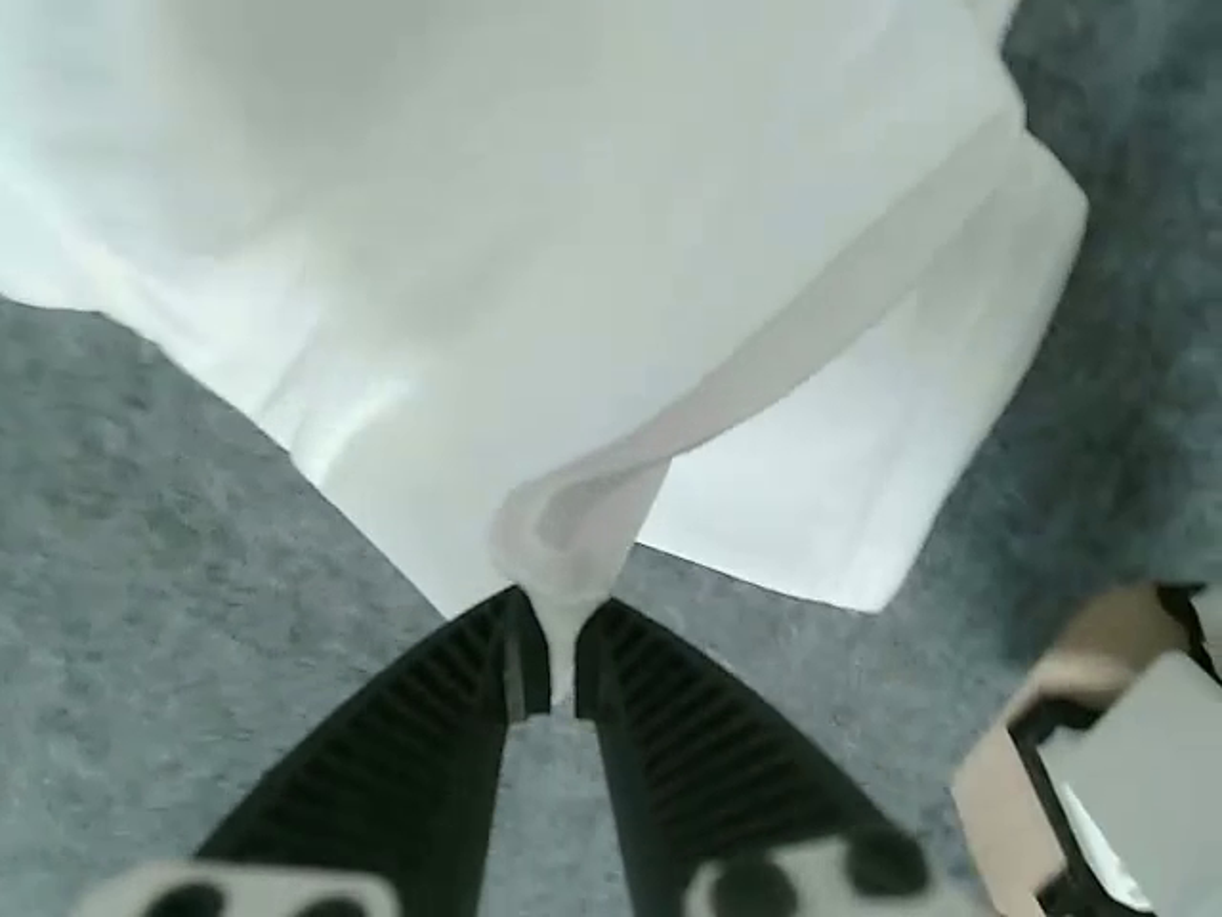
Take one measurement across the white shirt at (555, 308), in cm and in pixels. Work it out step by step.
Real size ≈ 22.1 cm
Edge pixels: (58, 308), (1054, 308)
Size in the image = 1054 − 58 = 996 px
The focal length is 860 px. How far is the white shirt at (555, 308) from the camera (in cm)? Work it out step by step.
Distance = focal length × real size / size in the image = 860 × 22.1 / 996 = 19.1 cm
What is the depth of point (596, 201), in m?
0.174
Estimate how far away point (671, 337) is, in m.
0.179
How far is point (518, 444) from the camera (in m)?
0.186
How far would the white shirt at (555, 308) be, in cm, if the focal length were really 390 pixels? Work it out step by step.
Distance = focal length × real size / size in the image = 390 × 22.1 / 996 = 8.7 cm
